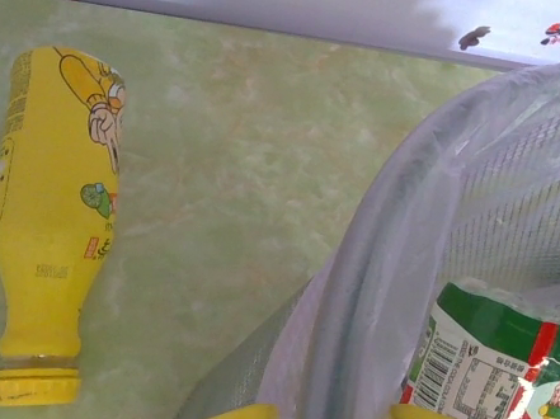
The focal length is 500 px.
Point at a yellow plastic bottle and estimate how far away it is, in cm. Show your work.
Location: (47, 216)
Edge pixels: (35, 405), (68, 48)
Size in the image = √((68 - 35)² + (405 - 48)²) = 359 px
True size ≈ 20.6 cm
Depth = focal length · true size / size in the image = 500 · 20.6 / 359 = 28.7 cm
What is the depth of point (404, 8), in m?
0.541
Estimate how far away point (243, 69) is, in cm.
46.0
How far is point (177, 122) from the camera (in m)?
0.406
